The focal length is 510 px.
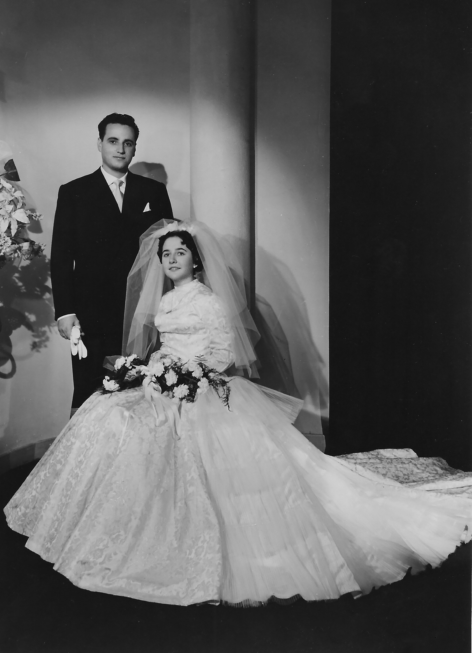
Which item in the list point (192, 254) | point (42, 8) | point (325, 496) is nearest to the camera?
point (325, 496)

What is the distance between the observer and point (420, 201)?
10.6ft

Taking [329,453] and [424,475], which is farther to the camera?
[329,453]

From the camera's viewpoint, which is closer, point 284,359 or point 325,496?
point 325,496

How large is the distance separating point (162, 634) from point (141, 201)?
259 centimetres

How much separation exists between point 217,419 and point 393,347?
4.81 ft

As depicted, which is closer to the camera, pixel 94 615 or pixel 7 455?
pixel 94 615

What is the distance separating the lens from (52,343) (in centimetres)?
386

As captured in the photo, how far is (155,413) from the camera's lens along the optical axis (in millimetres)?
2609

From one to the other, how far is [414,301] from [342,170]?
1099 millimetres

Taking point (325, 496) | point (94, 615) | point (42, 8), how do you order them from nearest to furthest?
point (94, 615) → point (325, 496) → point (42, 8)

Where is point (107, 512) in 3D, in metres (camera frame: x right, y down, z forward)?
(-0.59, 0.85, 2.34)

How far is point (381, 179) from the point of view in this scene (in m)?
3.43

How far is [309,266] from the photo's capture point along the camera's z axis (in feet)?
12.8

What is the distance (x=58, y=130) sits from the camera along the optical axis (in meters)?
3.71

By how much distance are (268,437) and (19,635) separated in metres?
1.35

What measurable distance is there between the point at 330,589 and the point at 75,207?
2770 mm

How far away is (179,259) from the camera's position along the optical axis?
9.88 ft

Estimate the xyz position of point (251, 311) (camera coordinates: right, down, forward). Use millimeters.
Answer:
(114, -112, 3848)

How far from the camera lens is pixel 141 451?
2.47 metres

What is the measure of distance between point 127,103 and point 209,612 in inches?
130

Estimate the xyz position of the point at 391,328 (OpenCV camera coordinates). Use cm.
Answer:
(105, 2, 346)

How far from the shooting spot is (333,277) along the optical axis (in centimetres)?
386
